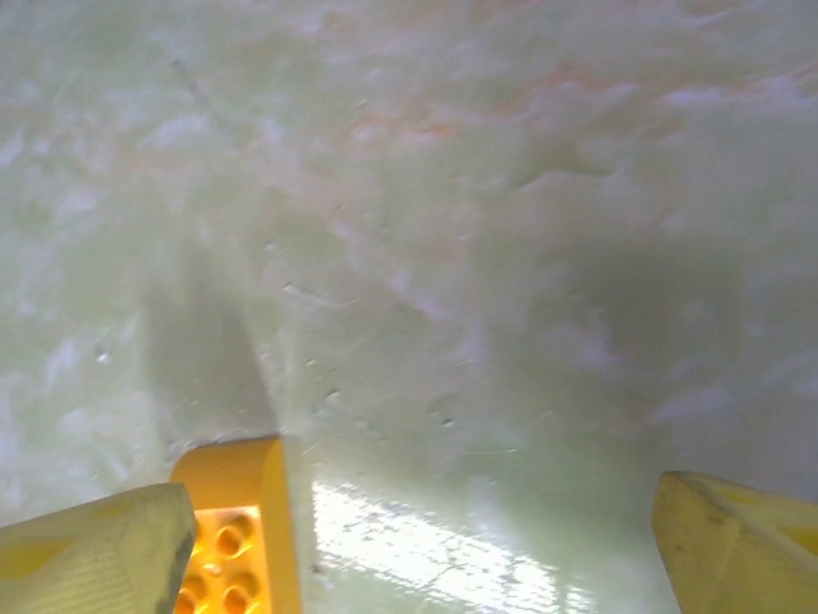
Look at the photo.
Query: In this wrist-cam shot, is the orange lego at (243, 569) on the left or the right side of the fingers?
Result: Left.
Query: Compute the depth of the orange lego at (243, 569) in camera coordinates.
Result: About 13.8 centimeters.
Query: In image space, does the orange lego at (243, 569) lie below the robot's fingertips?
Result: Yes.
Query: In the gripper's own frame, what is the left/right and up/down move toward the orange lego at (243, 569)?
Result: Left by 4.9 centimeters, then down by 5.2 centimeters.
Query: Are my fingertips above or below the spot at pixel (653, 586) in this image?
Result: Above.
